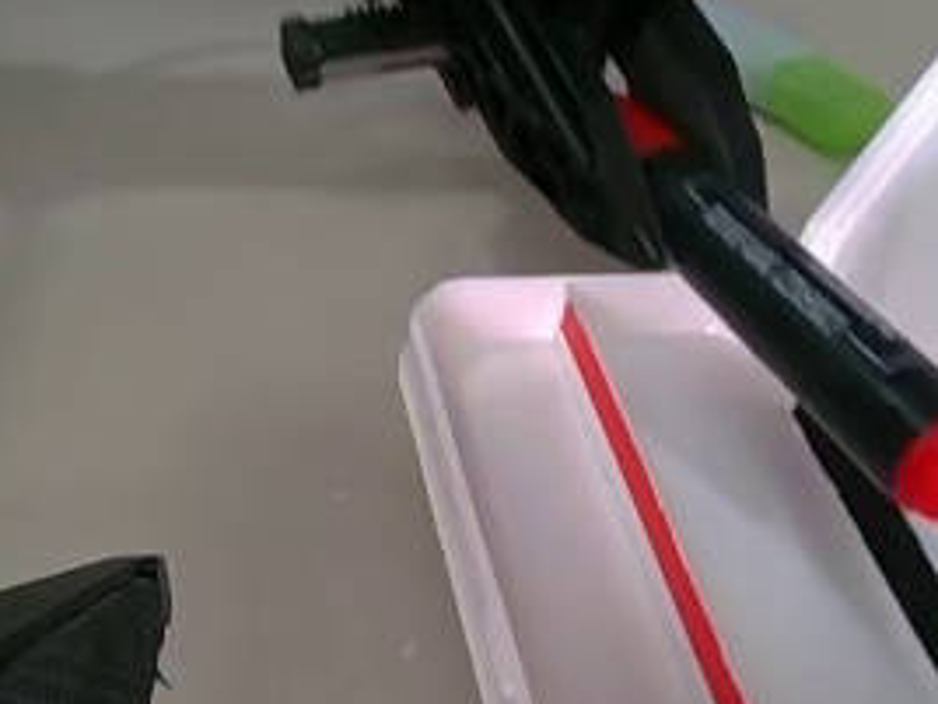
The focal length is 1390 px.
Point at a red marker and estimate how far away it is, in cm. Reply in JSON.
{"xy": [911, 425], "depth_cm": 20.8}
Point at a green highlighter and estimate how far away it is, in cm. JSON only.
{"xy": [810, 92], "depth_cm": 41.6}
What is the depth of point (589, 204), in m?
0.261
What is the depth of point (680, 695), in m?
0.251
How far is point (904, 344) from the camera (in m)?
0.219
